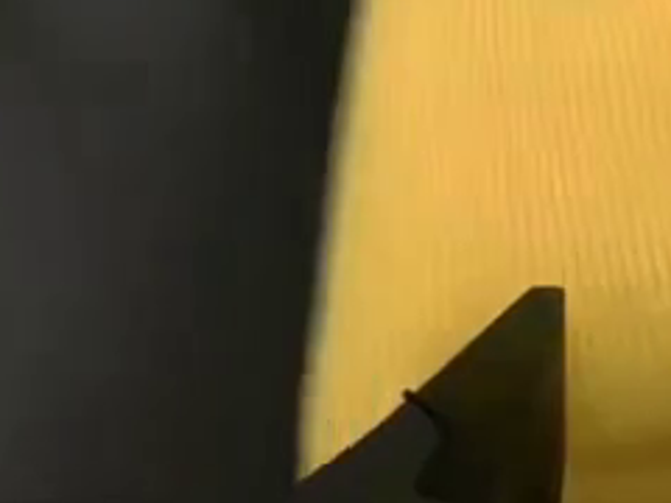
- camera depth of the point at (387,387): 13.9 cm
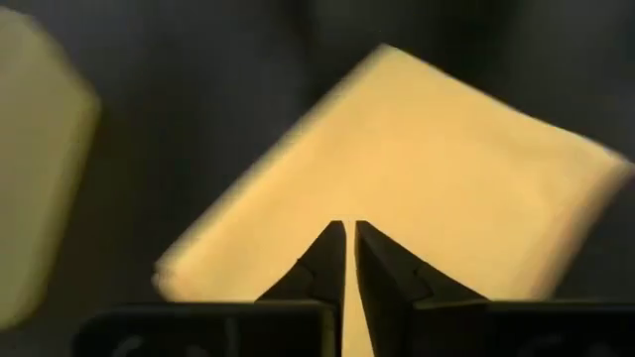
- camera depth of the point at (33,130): 18.9 cm
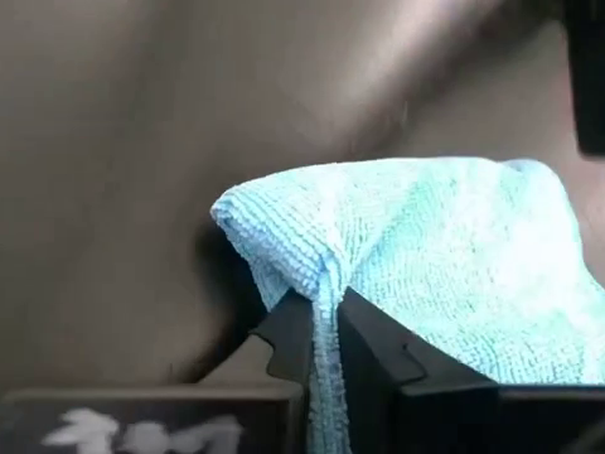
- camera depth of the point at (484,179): 15.4 cm
